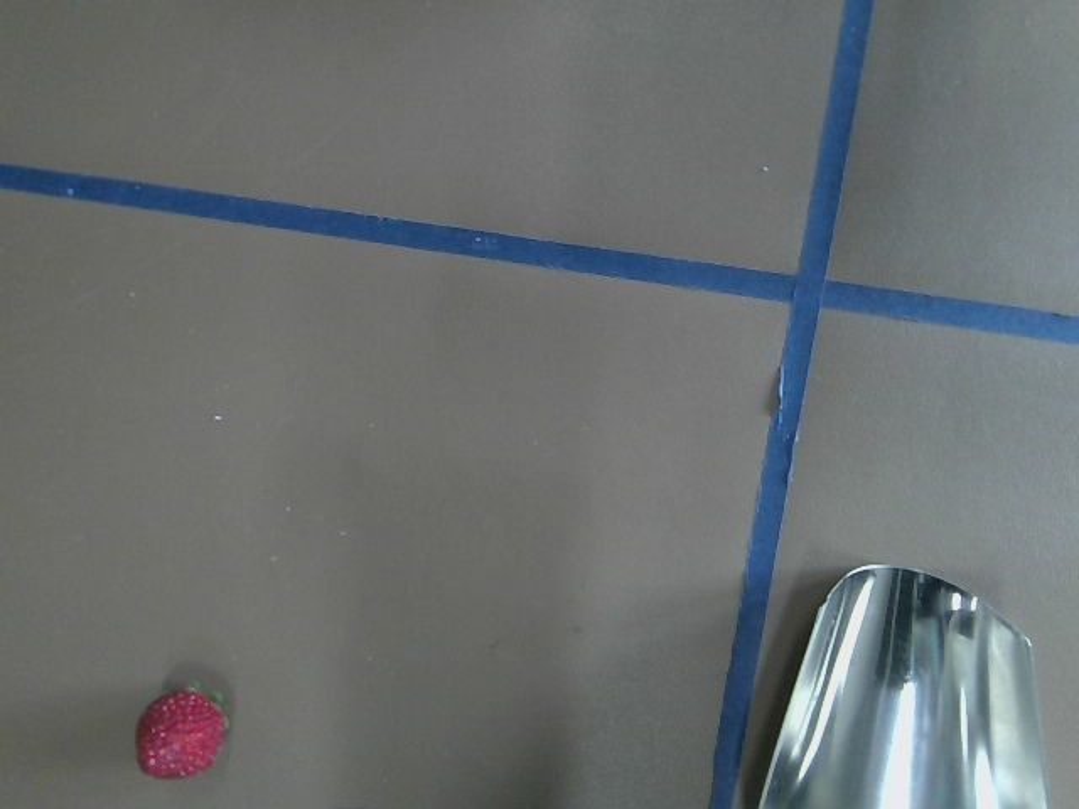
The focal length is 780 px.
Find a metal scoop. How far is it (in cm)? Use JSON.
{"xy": [904, 691], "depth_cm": 27.4}
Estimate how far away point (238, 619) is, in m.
0.30
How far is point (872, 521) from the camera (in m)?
0.28
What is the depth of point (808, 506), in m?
0.28
